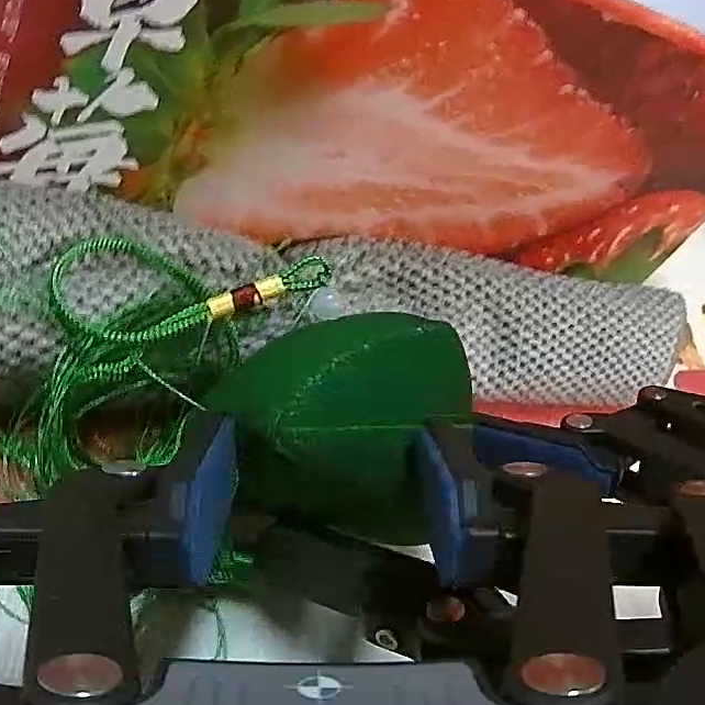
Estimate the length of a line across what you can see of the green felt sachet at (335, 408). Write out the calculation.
Physical size ≈ 4.4 cm
Edges: (305, 516), (363, 314)
Size in pixels = √((363 - 305)² + (516 - 314)²) = 210 px
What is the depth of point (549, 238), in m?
0.288
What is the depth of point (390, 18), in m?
0.191
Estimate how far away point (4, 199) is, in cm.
18.8
